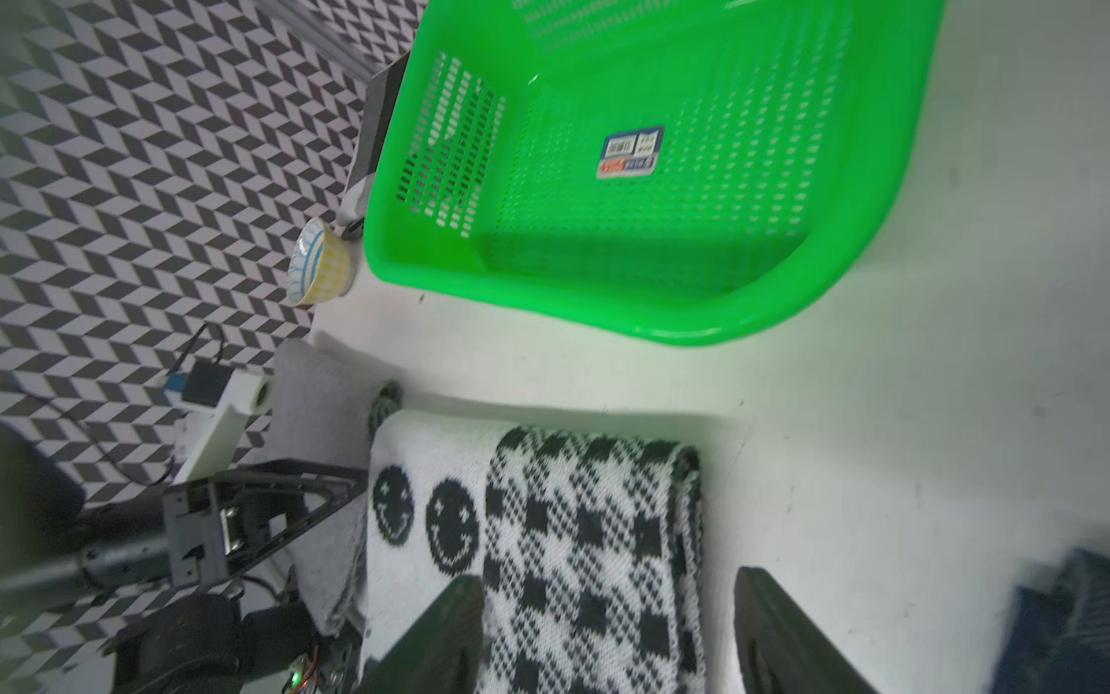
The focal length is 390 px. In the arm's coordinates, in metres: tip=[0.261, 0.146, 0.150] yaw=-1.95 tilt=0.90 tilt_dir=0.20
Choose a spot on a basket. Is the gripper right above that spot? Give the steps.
Basket: at (684, 244)
Going straight down, the gripper lands at: (729, 517)
Gap right in the picture ≈ -0.014 m
Gap up in the picture ≈ 0.157 m
Picture right, in the arm's axes = (cos(yaw), sin(yaw)) = (cos(-1.95), sin(-1.95)) = (-0.370, -0.929)
Picture up, in the arm's axes = (-sin(yaw), cos(yaw)) = (0.929, -0.370)
Move = gap right × picture right + gap up × picture up = -0.014 × (-0.370, -0.929) + 0.157 × (0.929, -0.370) = (0.151, -0.045) m
Target = tip + move = (0.261, 0.146) + (0.151, -0.045) = (0.412, 0.101) m
Length of the move = √(0.151² + (-0.045)²) = 0.158 m
Lined up (within 0.02 m)? 0.158 ≥ 0.02, so no
